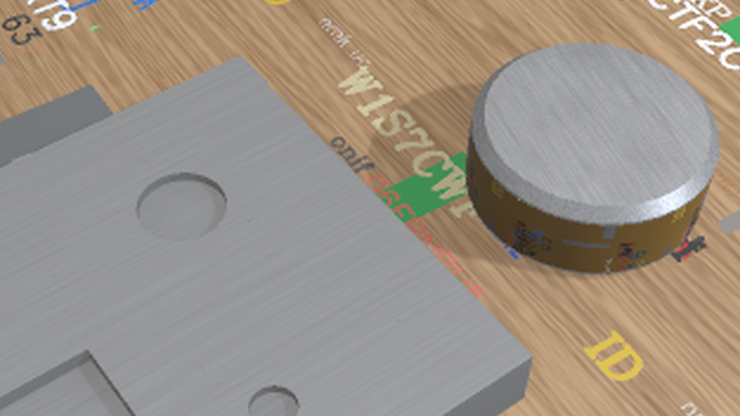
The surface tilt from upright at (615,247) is 0 degrees.
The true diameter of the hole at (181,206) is 0.03 m.
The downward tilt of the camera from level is 50 degrees.
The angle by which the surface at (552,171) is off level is 0 degrees.
